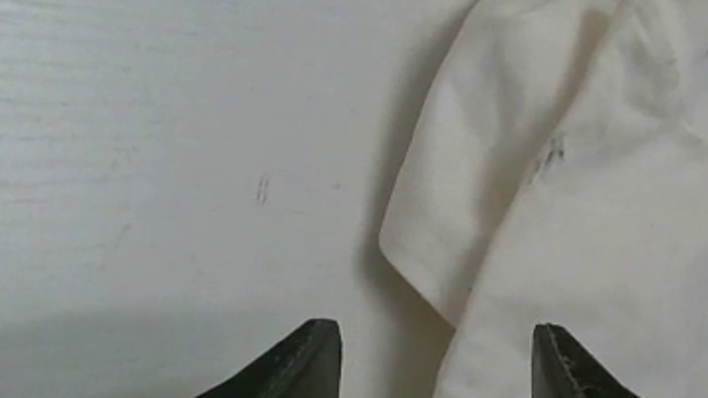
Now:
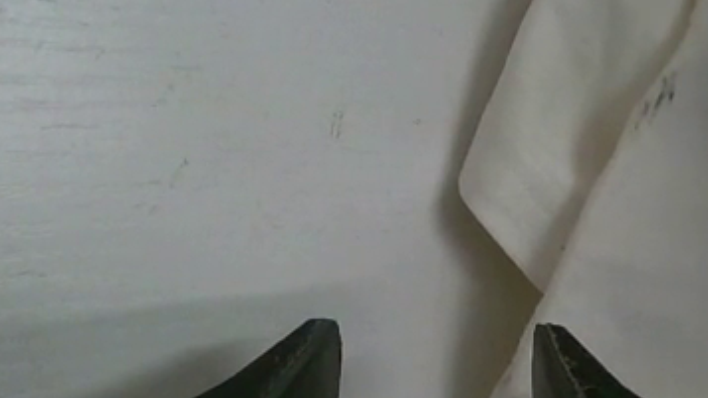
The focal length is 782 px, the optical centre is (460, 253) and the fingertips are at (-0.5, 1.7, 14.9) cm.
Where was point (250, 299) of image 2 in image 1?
[190, 344]
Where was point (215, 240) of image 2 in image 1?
[157, 293]
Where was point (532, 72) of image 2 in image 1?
[436, 139]
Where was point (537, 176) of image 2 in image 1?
[445, 228]
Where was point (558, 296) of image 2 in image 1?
[467, 331]
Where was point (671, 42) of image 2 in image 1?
[560, 107]
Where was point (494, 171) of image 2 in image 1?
[407, 225]
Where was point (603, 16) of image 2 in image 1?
[499, 88]
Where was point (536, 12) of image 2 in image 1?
[438, 88]
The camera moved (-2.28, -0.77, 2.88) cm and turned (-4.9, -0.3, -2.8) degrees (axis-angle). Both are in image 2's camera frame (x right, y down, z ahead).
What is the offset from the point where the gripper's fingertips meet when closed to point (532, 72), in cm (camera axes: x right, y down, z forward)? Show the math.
Match in image 1: (436, 139)
Lens distortion: small
With the camera's turn undone = (436, 139) rotated by (4.9, 0.3, 2.8) degrees = (447, 69)
Parallax in x = 447 − 532 = -85 px
Pixels from centre = 447 − 460 = -13 px
Depth = (focal length × move right − pixels from centre × move ahead) / parallax = (782 × (-2.28) − (-13) × 2.88) / (-85) = (-1782.96 − (-37.44)) / (-85) = -1745.52 / (-85) = 20.5 cm
Right of the camera = (x − centre x) × depth / focal length = (532 − 460) × 20.5 / 782 = 1.9 cm
Down from the camera = (y − centre y) × depth / focal length = (72 − 253) × 20.5 / 782 = -4.7 cm
Offset = (right, down, depth) − fingertips = (1.9, -4.7, 20.5) − (-0.5, 1.7, 14.9) = (2.4, -6.4, 5.6) cm
If I closed now, would that point be between the fingertips? no
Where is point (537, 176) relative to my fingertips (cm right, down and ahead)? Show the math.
Match in image 1: (445, 228)
Lens distortion: small
With the camera's turn undone = (445, 228) rotated by (4.9, 0.3, 2.8) degrees = (452, 160)
Parallax in x = 452 − 537 = -85 px
Pixels from centre = 452 − 460 = -8 px
Depth = (focal length × move right − pixels from centre × move ahead) / parallax = (782 × (-2.28) − (-8) × 2.88) / (-85) = (-1782.96 − (-23.04)) / (-85) = -1759.92 / (-85) = 20.7 cm
Right of the camera = (x − centre x) × depth / focal length = (537 − 460) × 20.7 / 782 = 2.0 cm
Down from the camera = (y − centre y) × depth / focal length = (176 − 253) × 20.7 / 782 = -2.0 cm
Offset = (right, down, depth) − fingertips = (2.0, -2.0, 20.7) − (-0.5, 1.7, 14.9) = (2.5, -3.7, 5.8) cm
If I closed now, would that point be between the fingertips? no
